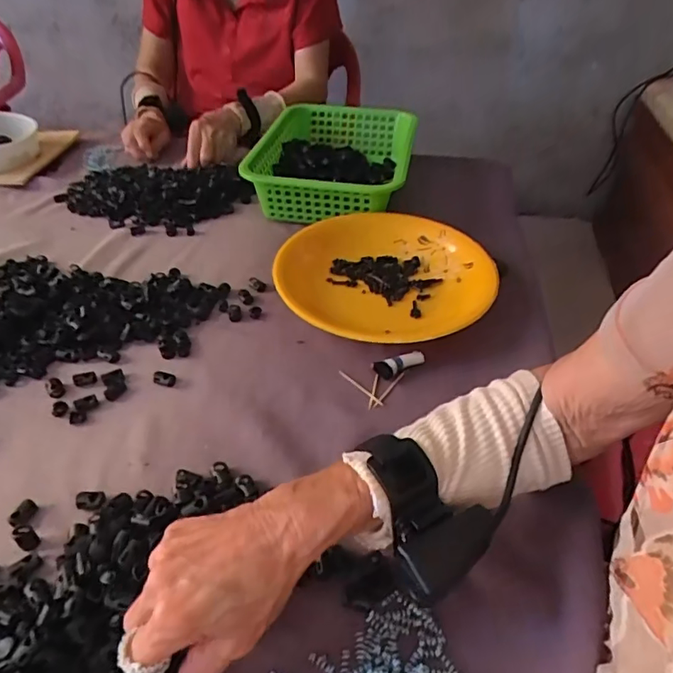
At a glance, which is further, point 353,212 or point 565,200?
point 565,200

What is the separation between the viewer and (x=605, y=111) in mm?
1570

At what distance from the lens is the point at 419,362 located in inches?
20.08

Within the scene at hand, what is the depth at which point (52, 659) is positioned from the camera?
302mm

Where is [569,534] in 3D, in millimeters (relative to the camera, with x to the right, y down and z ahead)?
(168, 142, 371)

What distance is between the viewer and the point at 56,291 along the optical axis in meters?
0.574

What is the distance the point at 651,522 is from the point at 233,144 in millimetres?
772

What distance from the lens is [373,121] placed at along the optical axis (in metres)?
0.874

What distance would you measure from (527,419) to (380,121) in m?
0.672

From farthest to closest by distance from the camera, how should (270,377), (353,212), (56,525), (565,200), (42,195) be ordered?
(565,200) → (42,195) → (353,212) → (270,377) → (56,525)

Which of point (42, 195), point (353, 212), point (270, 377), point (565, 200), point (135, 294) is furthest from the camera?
point (565, 200)

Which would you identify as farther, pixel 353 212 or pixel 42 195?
pixel 42 195

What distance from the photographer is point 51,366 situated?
20.03 inches

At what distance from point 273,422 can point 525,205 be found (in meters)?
1.458

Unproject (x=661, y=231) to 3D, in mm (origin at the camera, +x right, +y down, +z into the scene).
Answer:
(1149, -372, 1819)

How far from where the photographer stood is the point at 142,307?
55.9cm

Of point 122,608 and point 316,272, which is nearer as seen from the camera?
point 122,608

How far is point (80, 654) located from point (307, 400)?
25.0cm

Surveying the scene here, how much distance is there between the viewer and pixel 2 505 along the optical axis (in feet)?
1.292

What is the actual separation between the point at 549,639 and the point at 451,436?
0.142m

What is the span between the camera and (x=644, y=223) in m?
1.795

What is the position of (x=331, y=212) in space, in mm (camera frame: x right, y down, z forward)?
(-6, -167, 695)

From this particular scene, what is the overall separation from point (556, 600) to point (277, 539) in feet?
0.656
